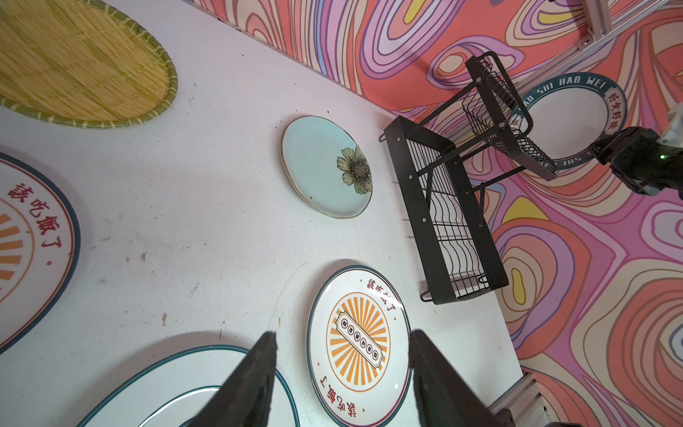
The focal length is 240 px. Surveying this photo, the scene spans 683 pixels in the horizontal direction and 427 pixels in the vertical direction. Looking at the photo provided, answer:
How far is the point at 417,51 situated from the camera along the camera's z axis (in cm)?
59.9

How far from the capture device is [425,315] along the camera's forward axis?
0.47 metres

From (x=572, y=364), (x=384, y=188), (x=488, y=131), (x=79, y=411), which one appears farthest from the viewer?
(x=572, y=364)

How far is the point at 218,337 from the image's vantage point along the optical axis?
10.20 inches

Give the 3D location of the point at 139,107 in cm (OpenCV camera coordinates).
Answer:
(-24.0, -11.3, 28.1)

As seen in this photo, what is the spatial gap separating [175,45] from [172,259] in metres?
0.31

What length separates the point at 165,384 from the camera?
0.694ft

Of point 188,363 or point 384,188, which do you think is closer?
point 188,363

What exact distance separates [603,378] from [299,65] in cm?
95.4

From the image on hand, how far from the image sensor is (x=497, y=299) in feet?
2.41

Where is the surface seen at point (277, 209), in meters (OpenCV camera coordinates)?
(-0.099, -0.002, 0.362)

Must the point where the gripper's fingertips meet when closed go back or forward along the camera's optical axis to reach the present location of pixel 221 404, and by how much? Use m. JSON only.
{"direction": "back", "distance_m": 0.035}

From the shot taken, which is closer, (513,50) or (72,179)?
(72,179)

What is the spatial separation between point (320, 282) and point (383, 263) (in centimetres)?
14.6

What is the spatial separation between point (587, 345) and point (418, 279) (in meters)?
0.46

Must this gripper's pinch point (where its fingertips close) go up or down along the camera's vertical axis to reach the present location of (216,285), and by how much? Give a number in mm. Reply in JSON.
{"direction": "down", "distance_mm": 31}

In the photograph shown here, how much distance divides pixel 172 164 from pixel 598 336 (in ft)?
2.98

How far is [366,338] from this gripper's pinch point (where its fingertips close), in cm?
30.9

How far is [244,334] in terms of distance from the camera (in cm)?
27.5

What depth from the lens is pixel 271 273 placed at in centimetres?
32.1

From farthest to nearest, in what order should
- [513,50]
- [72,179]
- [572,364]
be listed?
[513,50] > [572,364] > [72,179]

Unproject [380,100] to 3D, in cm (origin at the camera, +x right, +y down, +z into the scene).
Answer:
(11.2, -30.4, 70.6)

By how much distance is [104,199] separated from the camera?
0.800ft

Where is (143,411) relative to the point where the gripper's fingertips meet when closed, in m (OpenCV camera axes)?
(-0.170, 0.110, 0.108)

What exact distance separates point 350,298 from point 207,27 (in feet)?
1.61

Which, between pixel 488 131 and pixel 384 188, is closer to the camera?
pixel 488 131

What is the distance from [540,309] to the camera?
0.65 meters
